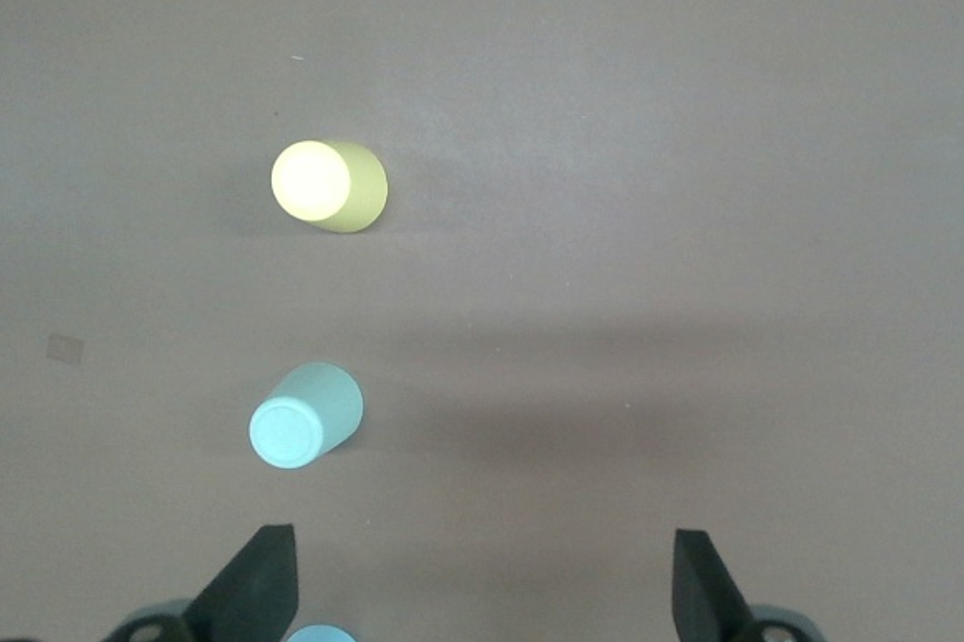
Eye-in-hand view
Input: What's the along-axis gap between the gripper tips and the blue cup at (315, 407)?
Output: 0.319 m
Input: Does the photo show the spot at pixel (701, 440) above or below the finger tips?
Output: Above
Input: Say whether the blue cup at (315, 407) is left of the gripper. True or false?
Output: True
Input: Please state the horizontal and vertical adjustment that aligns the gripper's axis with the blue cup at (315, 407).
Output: 0.152 m to the left, 0.051 m down
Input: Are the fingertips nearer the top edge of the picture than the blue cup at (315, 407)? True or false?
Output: False
